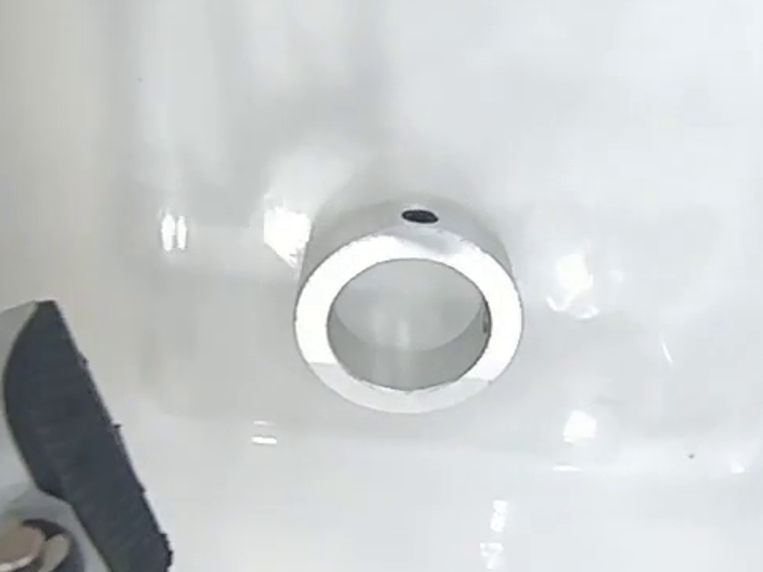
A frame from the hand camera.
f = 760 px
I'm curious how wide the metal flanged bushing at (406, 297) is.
Around 5.0 cm
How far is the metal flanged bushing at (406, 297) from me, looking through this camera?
Around 17.3 cm
